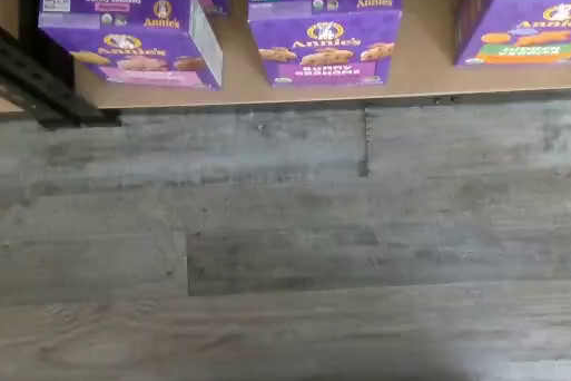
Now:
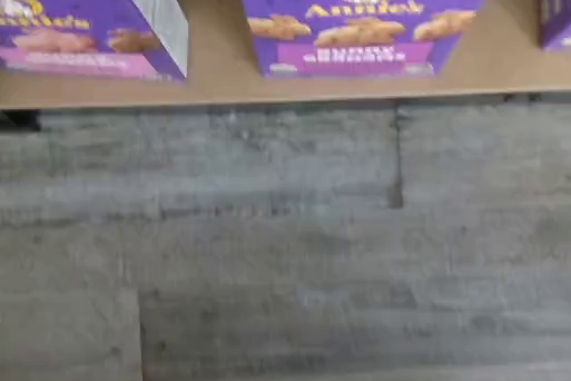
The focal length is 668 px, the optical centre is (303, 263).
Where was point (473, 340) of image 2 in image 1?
[416, 267]
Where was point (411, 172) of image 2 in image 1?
[374, 151]
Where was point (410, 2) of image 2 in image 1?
[352, 39]
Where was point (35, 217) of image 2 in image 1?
[117, 183]
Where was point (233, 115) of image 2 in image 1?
[252, 113]
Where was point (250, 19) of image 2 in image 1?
[260, 49]
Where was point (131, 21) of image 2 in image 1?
[191, 51]
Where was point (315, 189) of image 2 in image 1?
[308, 164]
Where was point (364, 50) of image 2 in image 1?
[332, 68]
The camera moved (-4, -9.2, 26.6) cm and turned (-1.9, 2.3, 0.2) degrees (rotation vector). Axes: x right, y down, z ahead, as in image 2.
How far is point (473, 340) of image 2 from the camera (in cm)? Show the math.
Same point in image 1: (416, 267)
Lens distortion: small
Without the rotation = (416, 267) rotated by (1.9, -2.3, -0.2) degrees = (389, 245)
Parallax in y = 245 - 340 = -95 px
Pixels from centre = 245 - 263 = -18 px
Depth = (focal length × move down - pixels from centre × move ahead) / parallax = (668 × (-9.2) - (-18) × 26.6) / (-95) = (-6145.6 - (-478.8)) / (-95) = -5666.8 / (-95) = 59.7 cm
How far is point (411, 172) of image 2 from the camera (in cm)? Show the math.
Same point in image 1: (374, 151)
Lens distortion: small
Without the rotation = (374, 151) rotated by (1.9, -2.3, -0.2) degrees = (347, 128)
Parallax in x = 347 - 411 = -64 px
Pixels from centre = 347 - 303 = 44 px
Depth = (focal length × move right - pixels from centre × move ahead) / parallax = (668 × (-4) - 44 × 26.6) / (-64) = (-2672 - 1170.4) / (-64) = -3842.4 / (-64) = 60.0 cm
